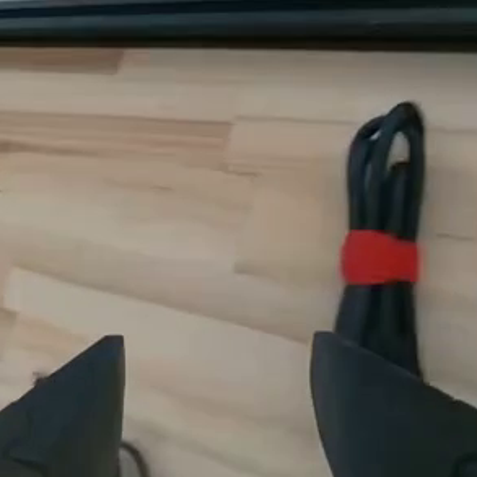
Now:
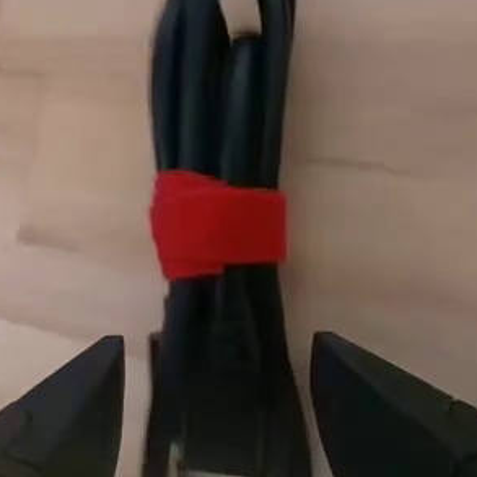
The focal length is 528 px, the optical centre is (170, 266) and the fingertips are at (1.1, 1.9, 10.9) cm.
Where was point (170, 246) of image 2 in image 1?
[357, 269]
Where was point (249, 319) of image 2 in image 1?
[399, 311]
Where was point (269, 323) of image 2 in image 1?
[407, 316]
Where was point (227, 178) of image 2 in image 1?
[391, 235]
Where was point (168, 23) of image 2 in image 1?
[360, 155]
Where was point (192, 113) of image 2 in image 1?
[370, 201]
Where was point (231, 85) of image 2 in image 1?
[395, 187]
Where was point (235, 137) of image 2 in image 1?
[394, 215]
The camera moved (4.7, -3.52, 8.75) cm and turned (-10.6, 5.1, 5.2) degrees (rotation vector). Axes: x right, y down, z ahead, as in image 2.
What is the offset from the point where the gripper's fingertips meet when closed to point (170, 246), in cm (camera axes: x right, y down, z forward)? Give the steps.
Match in image 1: (357, 269)
Lens distortion: small
Corrected for the turn = (357, 269) rotated by (10.6, -5.1, -5.2) degrees = (304, 157)
Parallax in x = 304 - 170 = 134 px
Pixels from centre = 304 - 170 = 134 px
Depth = (focal length · move right - pixels from centre · move ahead) / parallax = (528 · 4.7 - 134 · 8.75) / 134 = (2481.6 - 1172.5) / 134 = 1309.1 / 134 = 9.8 cm
Right of the camera = (x - centre x) · depth / focal length = (170 - 170) · 9.8 / 528 = 0.0 cm
Down from the camera = (y - centre y) · depth / focal length = (246 - 266) · 9.8 / 528 = -0.4 cm
Offset = (right, down, depth) - fingertips = (0.0, -0.4, 9.8) - (1.1, 1.9, 10.9) = (-1.1, -2.3, -1.1) cm
Would closing now pinch that exact spot? no
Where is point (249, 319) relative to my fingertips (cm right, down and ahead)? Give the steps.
Match in image 1: (399, 311)
Lens distortion: small
Corrected for the turn = (399, 311) rotated by (10.6, -5.1, -5.2) degrees = (345, 195)
Parallax in y = 195 - 319 = -124 px
Pixels from centre = 195 - 266 = -71 px
Depth = (focal length · move down - pixels from centre · move ahead) / parallax = (528 · (-3.52) - (-71) · 8.75) / (-124) = (-1858.56 - (-621.25)) / (-124) = -1237.31 / (-124) = 10.0 cm
Right of the camera = (x - centre x) · depth / focal length = (249 - 170) · 10.0 / 528 = 1.5 cm
Down from the camera = (y - centre y) · depth / focal length = (319 - 266) · 10.0 / 528 = 1.0 cm
Offset = (right, down, depth) - fingertips = (1.5, 1.0, 10.0) - (1.1, 1.9, 10.9) = (0.4, -0.9, -0.9) cm
Would closing now pinch that exact spot? maybe
